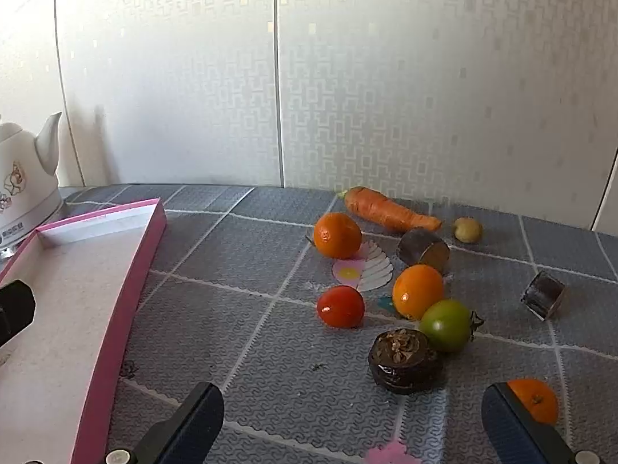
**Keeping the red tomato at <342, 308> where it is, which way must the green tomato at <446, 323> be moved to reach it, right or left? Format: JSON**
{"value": "left"}

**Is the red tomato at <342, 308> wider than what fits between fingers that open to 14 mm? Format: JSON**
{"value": true}

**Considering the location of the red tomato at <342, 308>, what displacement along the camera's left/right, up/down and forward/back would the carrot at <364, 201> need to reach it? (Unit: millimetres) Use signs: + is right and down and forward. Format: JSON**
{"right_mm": -19, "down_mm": 97, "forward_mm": -108}

